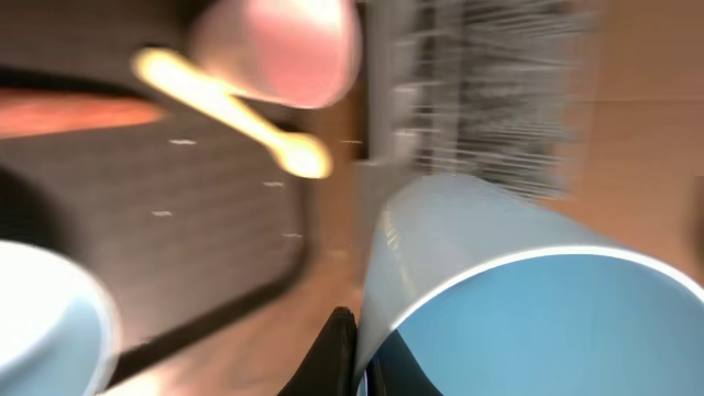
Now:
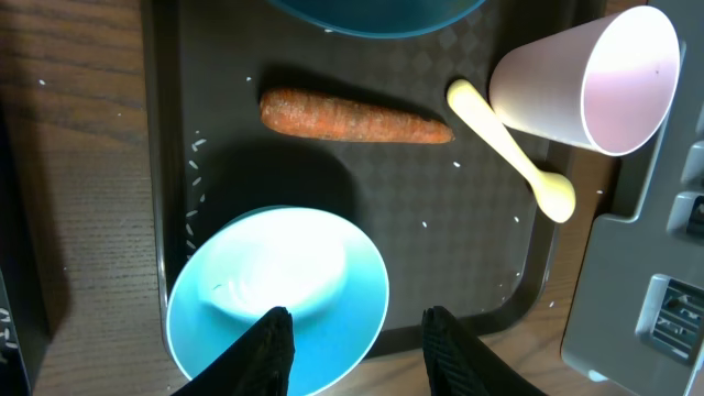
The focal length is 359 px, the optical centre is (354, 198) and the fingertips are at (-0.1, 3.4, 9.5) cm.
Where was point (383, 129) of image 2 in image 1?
[42, 116]
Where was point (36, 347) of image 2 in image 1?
out of view
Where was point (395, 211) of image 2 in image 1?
[115, 208]
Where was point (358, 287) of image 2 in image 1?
[79, 330]
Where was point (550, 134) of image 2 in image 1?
[264, 97]
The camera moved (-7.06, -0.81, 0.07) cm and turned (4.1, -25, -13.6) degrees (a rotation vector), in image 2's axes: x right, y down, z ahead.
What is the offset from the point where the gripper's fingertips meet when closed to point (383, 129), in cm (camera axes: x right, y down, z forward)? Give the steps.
Match in image 1: (42, 116)
Lens distortion: small
With the camera's turn undone = (42, 116) rotated by (-4.1, 25, 13.6) degrees = (270, 118)
Shift in x = 270 - 383 = -113 px
Pixels from centre = 270 - 354 = -84 px
Depth = (focal length · move right - pixels from centre · move ahead) / shift = (359 · (-7.06) - (-84) · 0.07) / (-113) = (-2534.54 - (-5.88)) / (-113) = -2528.66 / (-113) = 22.4 cm
Right of the camera = (x - centre x) · depth / focal length = (383 - 354) · 22.4 / 359 = 1.8 cm
Down from the camera = (y - centre y) · depth / focal length = (129 - 198) · 22.4 / 359 = -4.3 cm
From the fingertips = (right, down, depth) - fingertips = (1.8, -4.3, 22.4) - (-0.1, 3.4, 9.5) = (1.9, -7.7, 12.9) cm
Between the fingers? no
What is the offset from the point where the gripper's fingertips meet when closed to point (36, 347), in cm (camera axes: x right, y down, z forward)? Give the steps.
Match in image 1: out of view, so can't triangulate
Estimated depth ≈ 18.0 cm
Right of the camera ≈ -16.2 cm
Down from the camera ≈ 7.6 cm
From the fingertips = (right, down, depth) - fingertips = (-16.2, 7.6, 18.0) - (-0.1, 3.4, 9.5) = (-16.1, 4.2, 8.5) cm
Between the fingers? no
